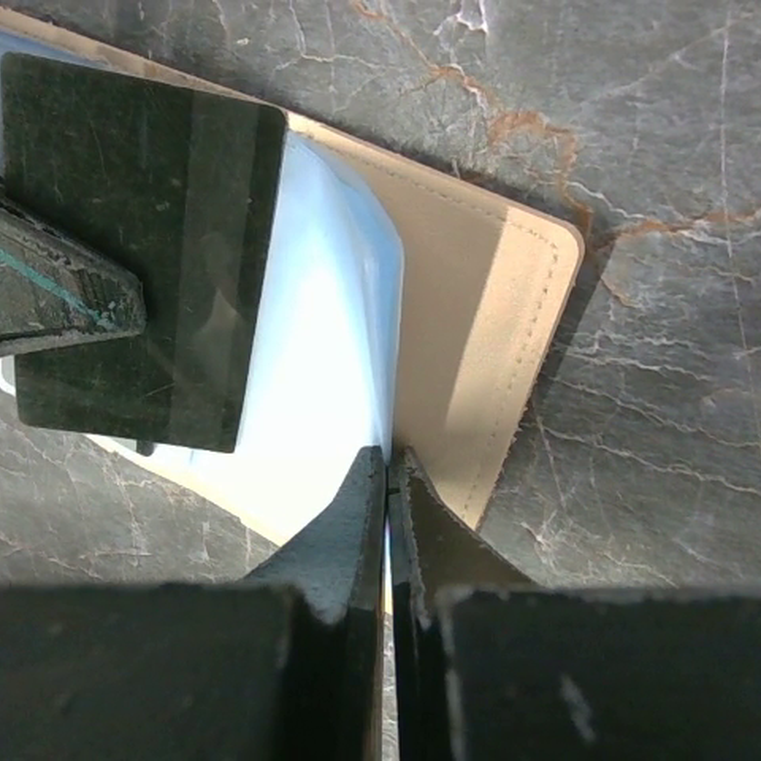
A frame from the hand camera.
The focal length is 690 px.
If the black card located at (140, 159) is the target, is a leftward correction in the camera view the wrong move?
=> no
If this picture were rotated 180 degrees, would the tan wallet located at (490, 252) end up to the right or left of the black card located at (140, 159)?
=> left
